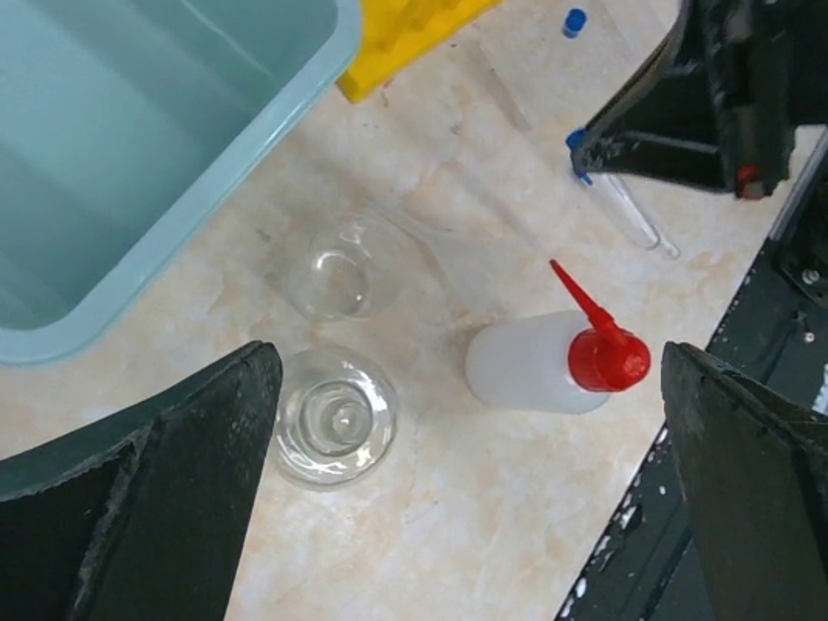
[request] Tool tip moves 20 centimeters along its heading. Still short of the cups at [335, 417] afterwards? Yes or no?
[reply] No.
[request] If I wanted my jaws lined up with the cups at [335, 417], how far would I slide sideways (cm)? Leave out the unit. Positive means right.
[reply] -7.6
